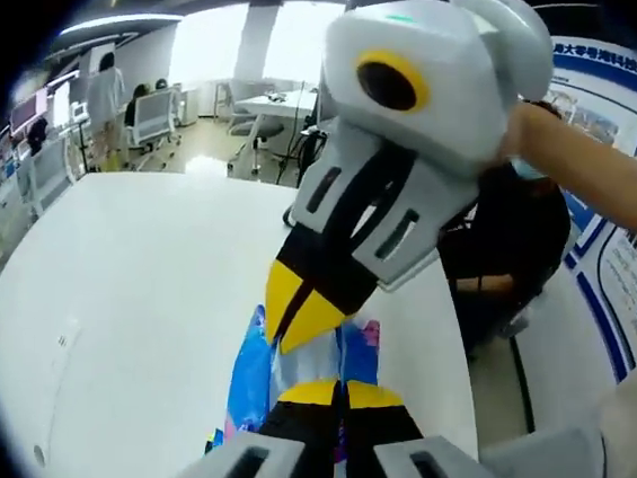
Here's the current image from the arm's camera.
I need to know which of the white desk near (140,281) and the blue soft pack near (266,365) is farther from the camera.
white desk
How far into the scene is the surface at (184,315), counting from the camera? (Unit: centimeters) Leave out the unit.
26.0
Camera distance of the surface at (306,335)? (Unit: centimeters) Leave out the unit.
10.6
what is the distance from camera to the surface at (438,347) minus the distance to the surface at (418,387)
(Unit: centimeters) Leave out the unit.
4.7
